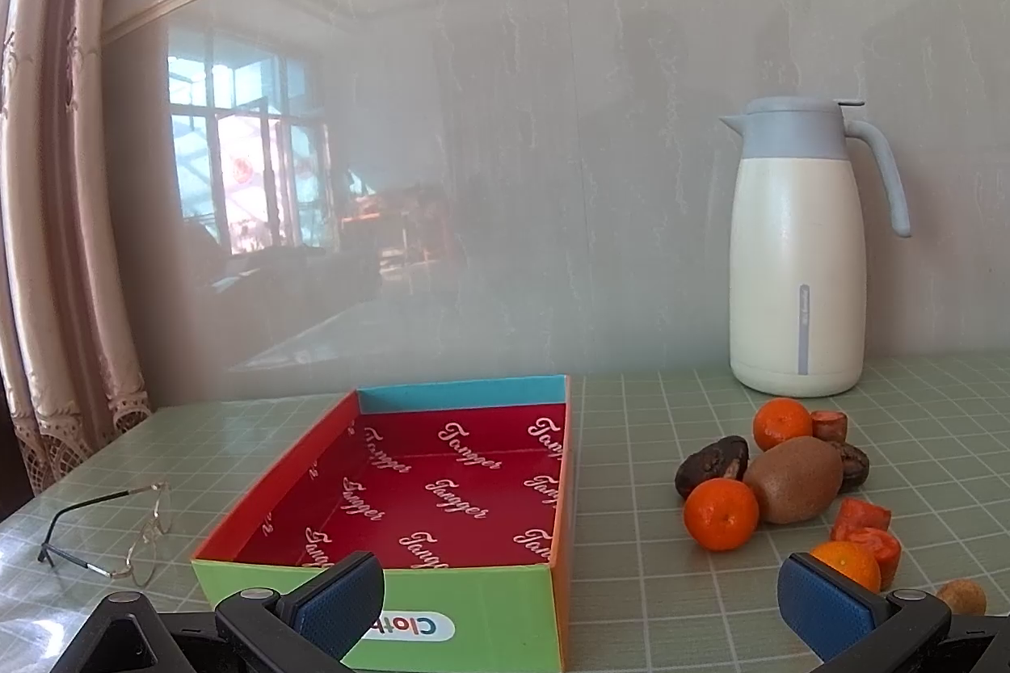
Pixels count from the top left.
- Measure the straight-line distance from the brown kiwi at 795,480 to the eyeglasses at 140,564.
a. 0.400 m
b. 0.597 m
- a
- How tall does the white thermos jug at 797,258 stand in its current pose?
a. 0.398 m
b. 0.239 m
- b
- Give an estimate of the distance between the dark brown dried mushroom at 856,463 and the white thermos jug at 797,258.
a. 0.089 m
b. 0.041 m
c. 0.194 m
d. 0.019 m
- c
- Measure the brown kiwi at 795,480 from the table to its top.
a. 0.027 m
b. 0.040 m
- b
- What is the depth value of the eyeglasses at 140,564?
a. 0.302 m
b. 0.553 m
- a
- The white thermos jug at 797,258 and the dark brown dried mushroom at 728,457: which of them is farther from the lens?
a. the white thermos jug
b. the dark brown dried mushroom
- a
